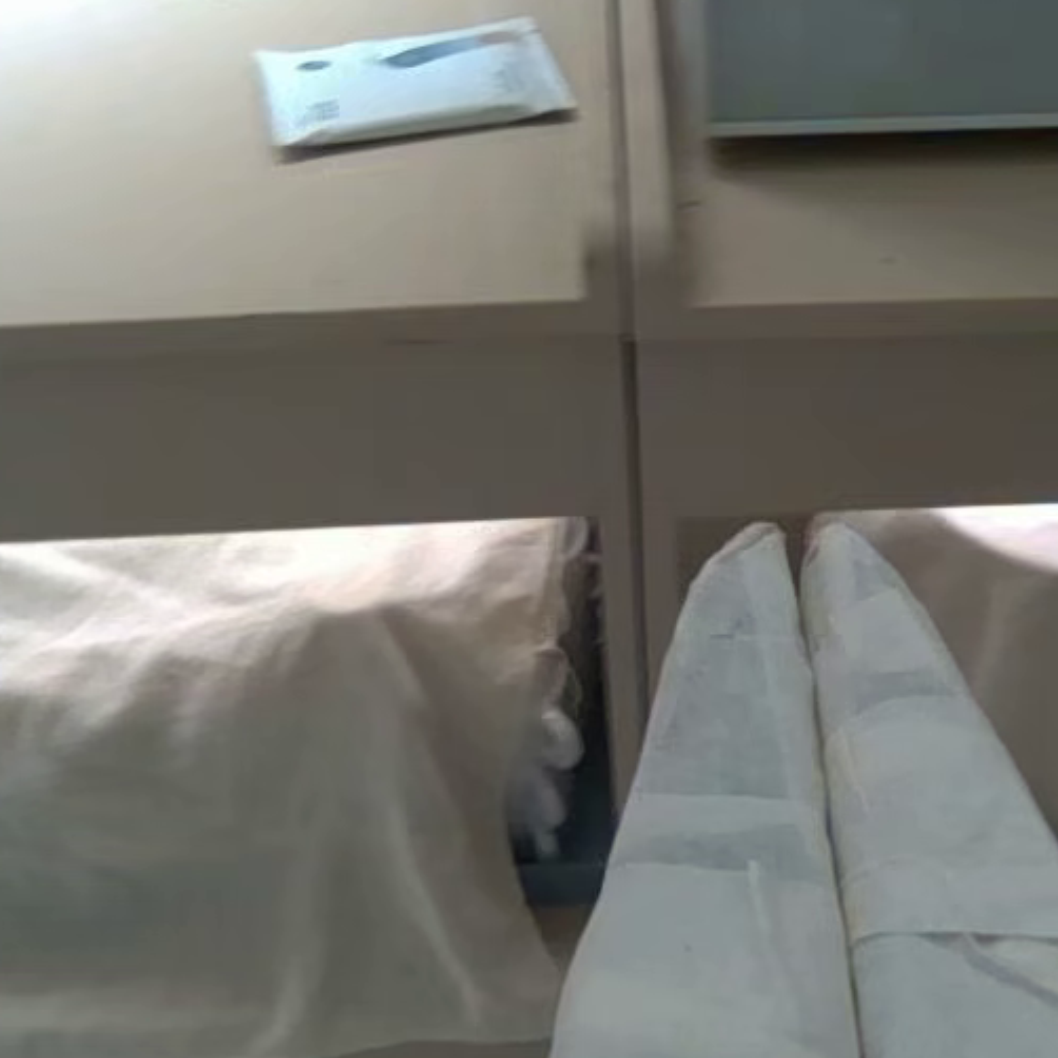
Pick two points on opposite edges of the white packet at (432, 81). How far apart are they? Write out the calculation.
True span ≈ 12.0 cm
Edge pixels: (265, 102), (554, 66)
Span in the image = √((554 − 265)² + (102 − 66)²) = 291 px
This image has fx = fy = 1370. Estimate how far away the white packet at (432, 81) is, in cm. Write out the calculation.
Depth = focal length × true span / span in the image = 1370 × 12.0 / 291 = 56.5 cm
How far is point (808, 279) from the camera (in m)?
0.481
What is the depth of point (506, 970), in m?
0.820
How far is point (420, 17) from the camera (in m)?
0.628
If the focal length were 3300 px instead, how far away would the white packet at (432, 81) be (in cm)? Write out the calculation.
Depth = focal length × true span / span in the image = 3300 × 12.0 / 291 = 136.1 cm
